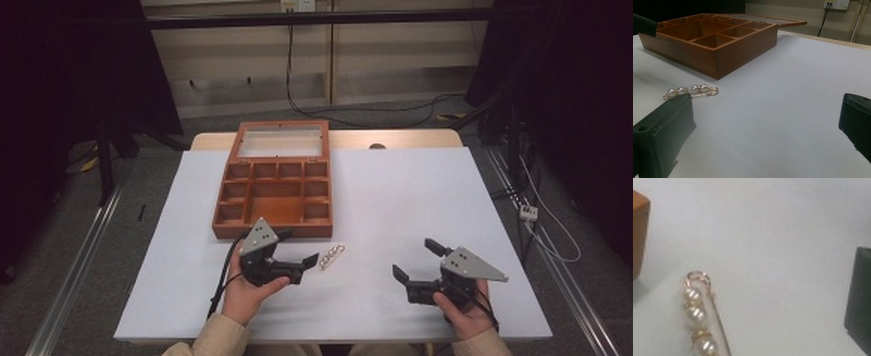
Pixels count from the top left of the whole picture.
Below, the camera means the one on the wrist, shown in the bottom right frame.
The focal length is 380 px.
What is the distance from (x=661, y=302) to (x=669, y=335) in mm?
21

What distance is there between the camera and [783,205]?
30.2 cm

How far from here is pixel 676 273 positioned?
214 mm

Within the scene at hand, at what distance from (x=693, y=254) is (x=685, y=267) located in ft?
0.045

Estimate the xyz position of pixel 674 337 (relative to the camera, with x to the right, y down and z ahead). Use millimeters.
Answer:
(-37, 34, 183)

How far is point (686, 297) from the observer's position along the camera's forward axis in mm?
200

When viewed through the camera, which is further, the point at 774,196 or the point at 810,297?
the point at 774,196

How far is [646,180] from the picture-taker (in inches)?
10.88

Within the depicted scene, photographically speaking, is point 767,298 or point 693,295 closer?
point 693,295

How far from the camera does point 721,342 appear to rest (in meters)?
0.184

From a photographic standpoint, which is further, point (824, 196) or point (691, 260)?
point (824, 196)

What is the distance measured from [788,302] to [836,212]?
117 mm

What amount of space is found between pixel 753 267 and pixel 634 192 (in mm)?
94

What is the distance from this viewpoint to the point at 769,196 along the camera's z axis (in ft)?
1.008

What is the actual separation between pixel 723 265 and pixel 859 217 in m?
0.135

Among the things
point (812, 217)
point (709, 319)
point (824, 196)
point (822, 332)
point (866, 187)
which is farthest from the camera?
point (866, 187)

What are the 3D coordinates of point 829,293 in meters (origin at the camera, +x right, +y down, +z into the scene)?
(0.043, 0.015, 0.242)

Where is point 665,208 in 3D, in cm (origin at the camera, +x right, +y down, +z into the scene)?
(-5.9, -4.0, 25.7)

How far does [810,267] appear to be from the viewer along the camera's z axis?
255mm

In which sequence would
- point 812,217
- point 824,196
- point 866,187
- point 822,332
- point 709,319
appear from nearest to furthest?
1. point 709,319
2. point 822,332
3. point 812,217
4. point 824,196
5. point 866,187

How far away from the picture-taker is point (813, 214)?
1.001 feet

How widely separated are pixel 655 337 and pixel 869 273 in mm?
115

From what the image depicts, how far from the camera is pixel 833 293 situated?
24.3 centimetres
